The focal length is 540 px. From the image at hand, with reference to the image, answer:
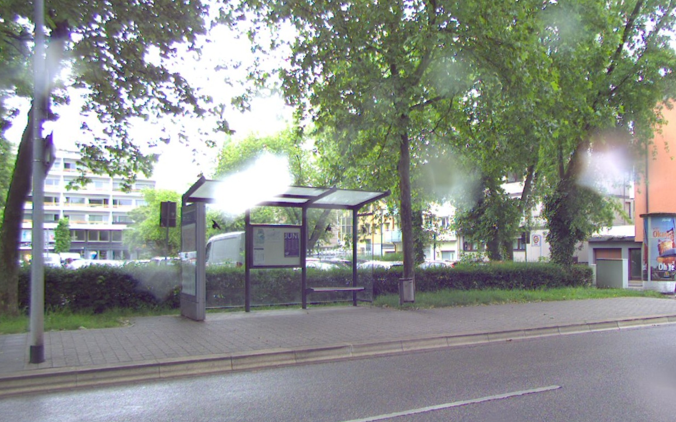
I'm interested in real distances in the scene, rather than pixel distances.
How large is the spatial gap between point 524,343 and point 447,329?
1354mm

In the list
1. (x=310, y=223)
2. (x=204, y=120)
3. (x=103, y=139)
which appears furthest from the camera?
(x=310, y=223)

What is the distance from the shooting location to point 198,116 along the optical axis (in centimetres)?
1401

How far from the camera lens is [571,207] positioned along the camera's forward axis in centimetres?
2127

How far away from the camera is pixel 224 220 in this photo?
66.5 metres

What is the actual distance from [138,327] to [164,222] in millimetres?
5376

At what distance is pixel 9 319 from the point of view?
10177 mm

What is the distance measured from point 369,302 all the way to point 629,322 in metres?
6.10

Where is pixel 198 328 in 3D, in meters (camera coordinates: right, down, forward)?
(-2.48, 2.02, 9.52)

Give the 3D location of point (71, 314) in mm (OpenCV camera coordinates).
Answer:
(-5156, 1934, 10442)

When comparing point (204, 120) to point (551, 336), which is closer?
point (551, 336)

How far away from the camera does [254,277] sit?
1563cm

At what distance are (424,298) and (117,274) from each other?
7.74 metres

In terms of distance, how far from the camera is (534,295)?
15.7 meters

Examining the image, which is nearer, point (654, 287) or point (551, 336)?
point (551, 336)

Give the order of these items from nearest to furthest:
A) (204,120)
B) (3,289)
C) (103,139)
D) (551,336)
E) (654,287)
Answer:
(551,336), (3,289), (204,120), (103,139), (654,287)

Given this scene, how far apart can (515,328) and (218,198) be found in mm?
7120

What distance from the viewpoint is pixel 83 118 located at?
1556 cm

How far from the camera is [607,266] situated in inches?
831

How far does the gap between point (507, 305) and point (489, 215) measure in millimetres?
12397

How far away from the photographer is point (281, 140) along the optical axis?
131 ft

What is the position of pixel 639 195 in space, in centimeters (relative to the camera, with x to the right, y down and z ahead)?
(1995, -98, 3520)

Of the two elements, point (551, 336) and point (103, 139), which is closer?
point (551, 336)
